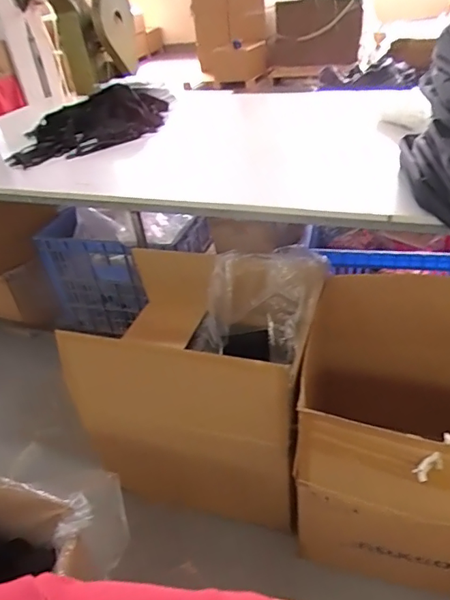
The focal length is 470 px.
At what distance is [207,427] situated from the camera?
1186 millimetres

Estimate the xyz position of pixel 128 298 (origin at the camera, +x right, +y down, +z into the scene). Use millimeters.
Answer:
(-416, -4, 2034)

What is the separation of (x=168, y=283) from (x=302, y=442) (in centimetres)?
71.3

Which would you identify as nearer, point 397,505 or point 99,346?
point 397,505

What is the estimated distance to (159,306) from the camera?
1.567 meters

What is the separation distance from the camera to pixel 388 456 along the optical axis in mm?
899

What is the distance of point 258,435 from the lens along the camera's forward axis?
44.72 inches

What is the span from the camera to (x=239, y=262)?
4.524 ft

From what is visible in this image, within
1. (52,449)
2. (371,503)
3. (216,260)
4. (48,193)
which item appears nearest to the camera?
(371,503)

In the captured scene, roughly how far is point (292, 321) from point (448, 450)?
0.536 m

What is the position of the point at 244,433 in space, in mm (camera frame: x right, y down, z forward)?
(48, 329, 1150)

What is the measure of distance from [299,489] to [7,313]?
66.61 inches

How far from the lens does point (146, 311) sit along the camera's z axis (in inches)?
62.82

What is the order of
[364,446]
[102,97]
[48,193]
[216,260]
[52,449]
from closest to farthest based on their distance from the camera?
[364,446]
[216,260]
[48,193]
[52,449]
[102,97]

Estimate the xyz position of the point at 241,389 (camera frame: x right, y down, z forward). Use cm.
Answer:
(3.8, 20.4, 106.7)

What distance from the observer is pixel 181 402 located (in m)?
1.170

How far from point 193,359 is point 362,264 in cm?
78.7

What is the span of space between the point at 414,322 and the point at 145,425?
79.7 centimetres

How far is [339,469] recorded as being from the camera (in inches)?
38.75

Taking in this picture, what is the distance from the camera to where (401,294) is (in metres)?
1.300

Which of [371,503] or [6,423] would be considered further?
[6,423]

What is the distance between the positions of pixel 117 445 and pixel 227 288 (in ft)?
1.808

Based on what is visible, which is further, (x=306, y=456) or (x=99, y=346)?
(x=99, y=346)
